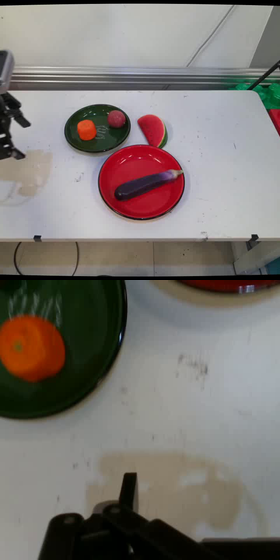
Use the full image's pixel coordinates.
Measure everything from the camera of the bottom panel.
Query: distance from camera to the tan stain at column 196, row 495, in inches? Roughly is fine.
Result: About 15 inches.
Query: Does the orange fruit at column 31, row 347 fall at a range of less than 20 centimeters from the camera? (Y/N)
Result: N.
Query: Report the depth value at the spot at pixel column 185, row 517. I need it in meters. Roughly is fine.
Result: 0.39 meters, roughly.
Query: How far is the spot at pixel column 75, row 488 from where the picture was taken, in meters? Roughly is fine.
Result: 0.41 meters.
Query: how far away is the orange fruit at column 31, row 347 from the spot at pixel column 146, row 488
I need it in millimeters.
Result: Close to 192 millimeters.
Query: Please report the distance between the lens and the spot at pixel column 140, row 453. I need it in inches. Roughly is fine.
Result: It's roughly 16 inches from the lens.
